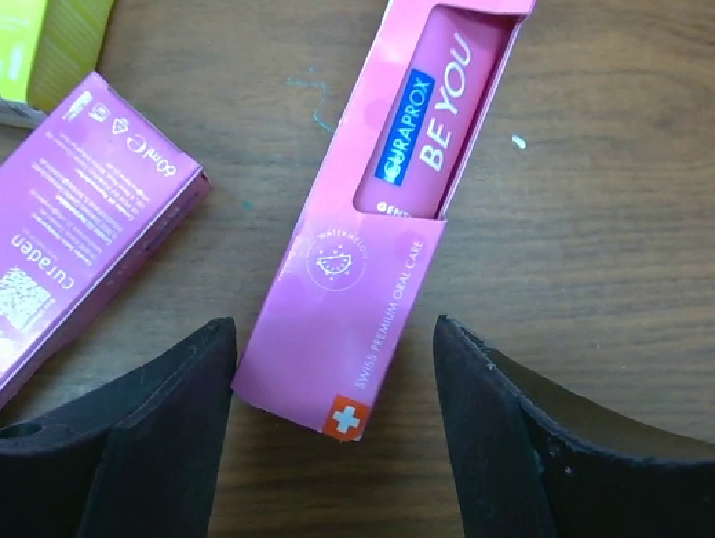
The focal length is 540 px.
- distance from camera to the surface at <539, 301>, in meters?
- 0.181m
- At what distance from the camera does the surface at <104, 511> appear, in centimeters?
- 6.8cm
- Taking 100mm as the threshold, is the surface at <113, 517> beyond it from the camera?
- no
